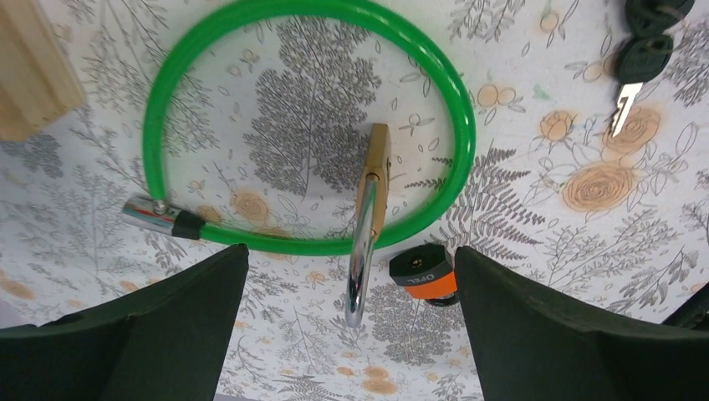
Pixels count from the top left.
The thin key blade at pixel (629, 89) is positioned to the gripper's right.
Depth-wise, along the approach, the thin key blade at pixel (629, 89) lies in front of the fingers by 8.0 centimetres.
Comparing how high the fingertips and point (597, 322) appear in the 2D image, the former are higher.
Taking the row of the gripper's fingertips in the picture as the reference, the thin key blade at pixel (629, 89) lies above it.
